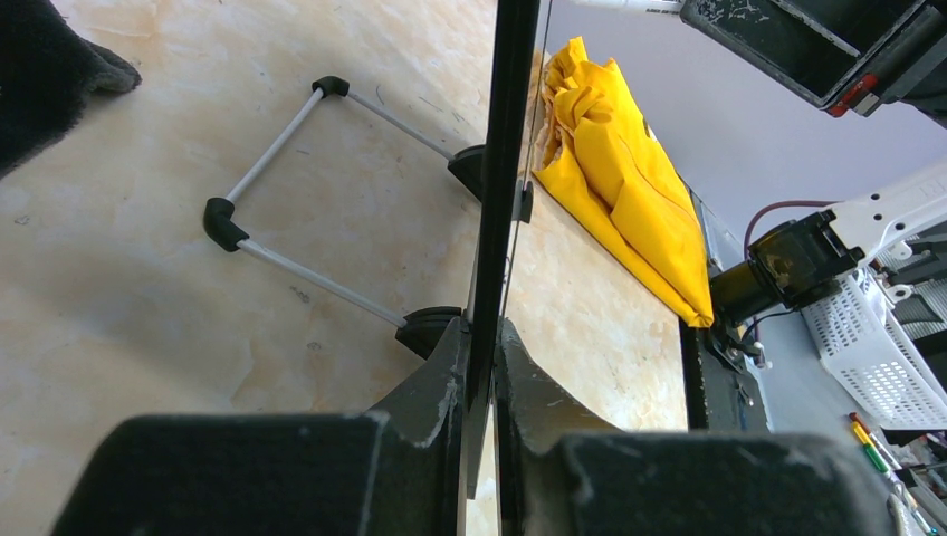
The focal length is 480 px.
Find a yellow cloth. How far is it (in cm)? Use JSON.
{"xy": [606, 173], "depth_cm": 43.8}
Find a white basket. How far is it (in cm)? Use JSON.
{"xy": [869, 354], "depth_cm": 79.6}
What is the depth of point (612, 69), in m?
0.586
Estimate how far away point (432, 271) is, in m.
0.287
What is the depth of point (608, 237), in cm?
46.3
